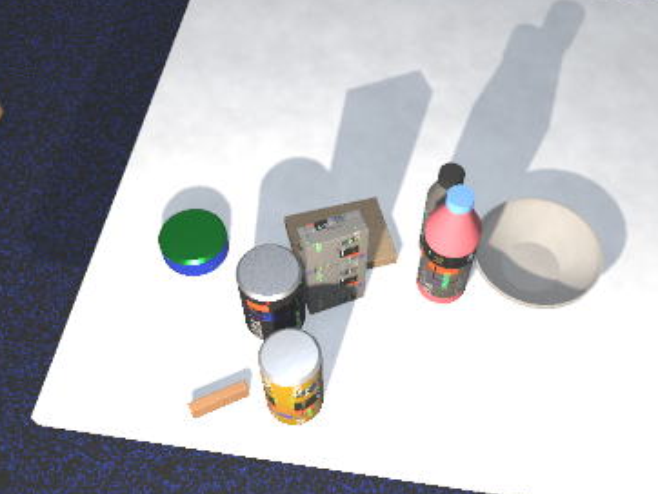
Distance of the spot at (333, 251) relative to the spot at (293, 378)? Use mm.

153 millimetres.

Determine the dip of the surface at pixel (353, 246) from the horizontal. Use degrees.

90 degrees.

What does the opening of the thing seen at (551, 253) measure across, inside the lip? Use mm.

156 millimetres.

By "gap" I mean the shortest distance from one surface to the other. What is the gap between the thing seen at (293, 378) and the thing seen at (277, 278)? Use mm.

42 millimetres.

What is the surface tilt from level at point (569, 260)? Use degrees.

32 degrees.

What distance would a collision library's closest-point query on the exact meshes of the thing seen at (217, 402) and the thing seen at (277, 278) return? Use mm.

61 millimetres.

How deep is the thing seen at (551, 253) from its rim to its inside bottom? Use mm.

39 millimetres.

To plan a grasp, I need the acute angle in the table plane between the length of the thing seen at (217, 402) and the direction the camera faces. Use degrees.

66 degrees.

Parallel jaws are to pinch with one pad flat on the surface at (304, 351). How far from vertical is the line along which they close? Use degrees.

0 degrees.

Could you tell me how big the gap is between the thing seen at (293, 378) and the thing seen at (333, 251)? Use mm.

78 millimetres.

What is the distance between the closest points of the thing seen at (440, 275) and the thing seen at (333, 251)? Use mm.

69 millimetres.

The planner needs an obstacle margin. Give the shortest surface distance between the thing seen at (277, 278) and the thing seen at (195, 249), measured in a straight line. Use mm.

64 millimetres.

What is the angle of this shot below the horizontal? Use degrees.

57 degrees.

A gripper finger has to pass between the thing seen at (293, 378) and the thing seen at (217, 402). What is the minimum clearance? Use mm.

19 millimetres.

